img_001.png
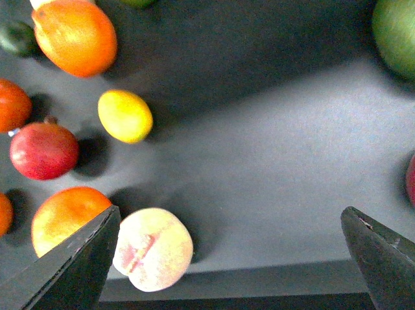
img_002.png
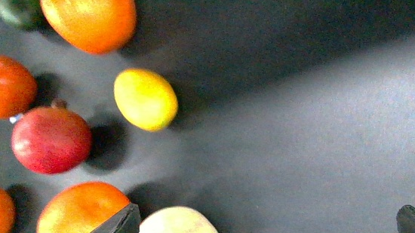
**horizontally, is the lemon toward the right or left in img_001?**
left

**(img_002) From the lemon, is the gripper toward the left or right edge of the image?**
right

